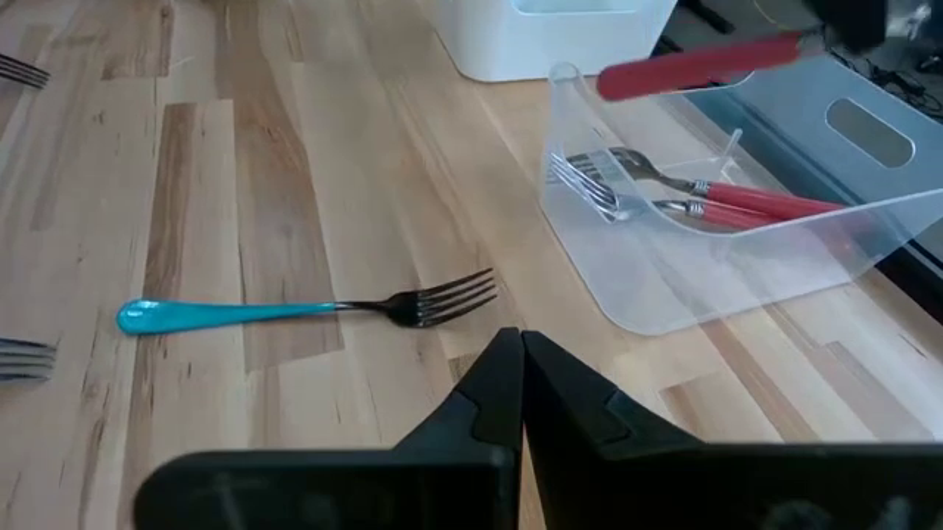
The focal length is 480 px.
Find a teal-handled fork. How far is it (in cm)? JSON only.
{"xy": [423, 308], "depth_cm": 24.2}
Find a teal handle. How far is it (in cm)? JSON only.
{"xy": [145, 317], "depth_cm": 21.9}
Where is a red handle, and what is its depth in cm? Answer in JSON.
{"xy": [787, 206], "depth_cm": 29.1}
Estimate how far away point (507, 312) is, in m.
0.248
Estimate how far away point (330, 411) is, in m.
0.205
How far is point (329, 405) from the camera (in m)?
0.207
